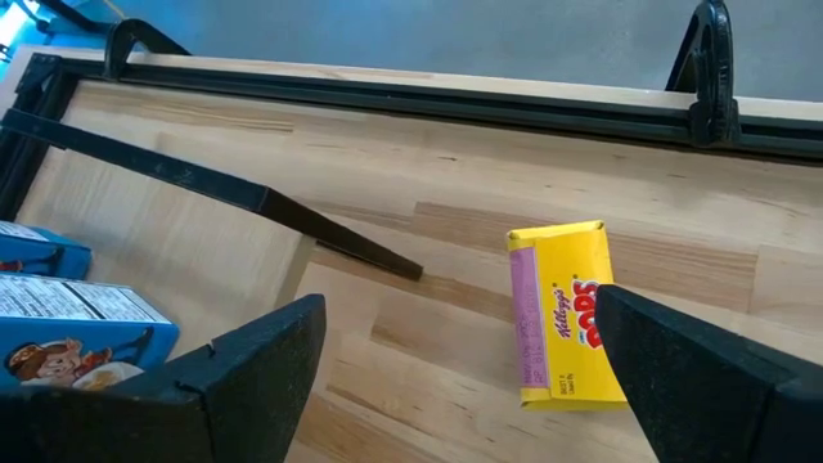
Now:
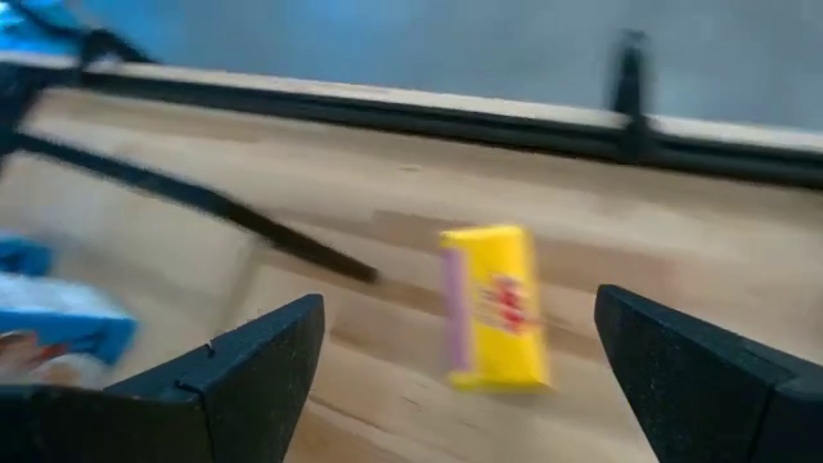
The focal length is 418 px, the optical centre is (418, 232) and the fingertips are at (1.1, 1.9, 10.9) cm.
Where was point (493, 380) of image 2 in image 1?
[567, 396]
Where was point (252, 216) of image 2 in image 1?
[292, 210]
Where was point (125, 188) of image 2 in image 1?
[161, 183]
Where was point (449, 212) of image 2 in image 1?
[499, 205]
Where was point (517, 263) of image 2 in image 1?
[594, 263]
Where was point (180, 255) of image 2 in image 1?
[222, 255]
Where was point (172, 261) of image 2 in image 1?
[214, 262]
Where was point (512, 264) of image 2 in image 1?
[588, 264]
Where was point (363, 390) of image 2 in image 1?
[406, 391]
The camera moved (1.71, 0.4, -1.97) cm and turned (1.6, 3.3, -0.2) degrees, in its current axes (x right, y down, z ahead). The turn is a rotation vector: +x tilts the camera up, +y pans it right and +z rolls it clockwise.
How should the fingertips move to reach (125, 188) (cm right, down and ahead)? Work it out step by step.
In image 1: (161, 183)
Lens distortion: small
Without the rotation = (161, 183) rotated by (-1.6, -3.3, 0.2) degrees = (128, 192)
Disparity in y = 192 - 188 = 4 px, too small to triangulate
Depth: about 23.7 cm
Right of the camera: about -16.9 cm
Down from the camera: about -2.5 cm
Offset = (right, down, depth) - fingertips = (-16.9, -2.5, 23.7) - (1.1, 1.9, 10.9) = (-18.0, -4.4, 12.8) cm
Between the fingers? no
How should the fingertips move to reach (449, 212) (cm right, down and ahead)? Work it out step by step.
In image 1: (499, 205)
Lens distortion: small
Without the rotation = (499, 205) rotated by (-1.6, -3.3, 0.2) degrees = (474, 217)
Disparity in x = 474 - 449 = 25 px
Pixels from centre = 474 - 418 = 56 px
Depth = (focal length * move right - pixels from centre * move ahead) / disparity = (418 * 1.71 - 56 * (-1.97)) / 25 = (714.78 - (-110.32)) / 25 = 825.1 / 25 = 33.0 cm
Right of the camera = (x - centre x) * depth / focal length = (449 - 418) * 33.0 / 418 = 2.4 cm
Down from the camera = (y - centre y) * depth / focal length = (212 - 232) * 33.0 / 418 = -1.6 cm
Offset = (right, down, depth) - fingertips = (2.4, -1.6, 33.0) - (1.1, 1.9, 10.9) = (1.3, -3.5, 22.1) cm
Between the fingers? no
